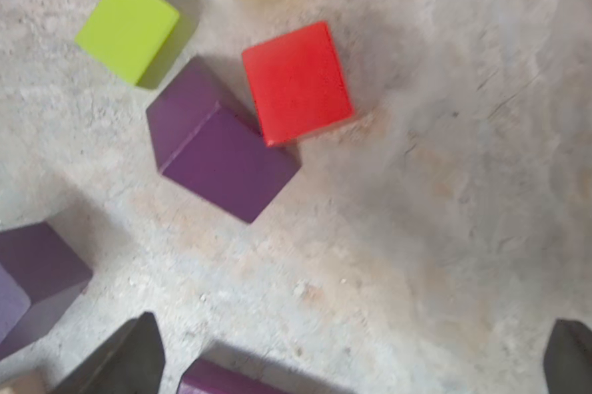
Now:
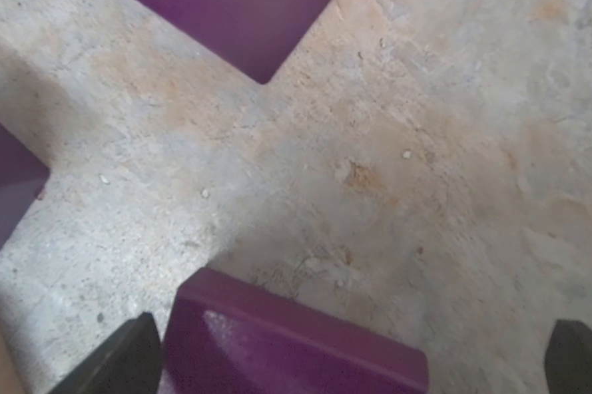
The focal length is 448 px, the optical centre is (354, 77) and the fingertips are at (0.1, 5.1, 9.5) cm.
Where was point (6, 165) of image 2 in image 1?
[67, 272]
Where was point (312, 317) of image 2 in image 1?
out of view
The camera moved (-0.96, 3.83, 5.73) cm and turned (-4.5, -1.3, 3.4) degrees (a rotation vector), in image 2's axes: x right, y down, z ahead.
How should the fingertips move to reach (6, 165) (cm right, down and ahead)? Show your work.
Match in image 1: (67, 272)
Lens distortion: small
Without the rotation = (67, 272) rotated by (4.5, 1.3, -3.4) degrees = (100, 245)
Parallax in x = 100 - 6 = 94 px
Pixels from centre = 100 - 354 = -254 px
Depth = (focal length × move right - pixels from centre × move ahead) / parallax = (448 × (-0.96) - (-254) × 5.73) / 94 = (-430.08 - (-1455.42)) / 94 = 1025.34 / 94 = 10.9 cm
Right of the camera ≈ -8.4 cm
Down from the camera ≈ 2.0 cm
From the fingertips = (right, down, depth) - fingertips = (-8.4, 2.0, 10.9) - (0.1, 5.1, 9.5) = (-8.5, -3.1, 1.4) cm
Between the fingers? no
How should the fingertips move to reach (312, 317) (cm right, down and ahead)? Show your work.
Match in image 1: out of view, so can't triangulate
Depth ≈ 10.4 cm
Right of the camera ≈ -1.0 cm
Down from the camera ≈ 5.2 cm
From the fingertips = (right, down, depth) - fingertips = (-1.0, 5.2, 10.4) - (0.1, 5.1, 9.5) = (-1.1, 0.1, 0.9) cm
Between the fingers? maybe
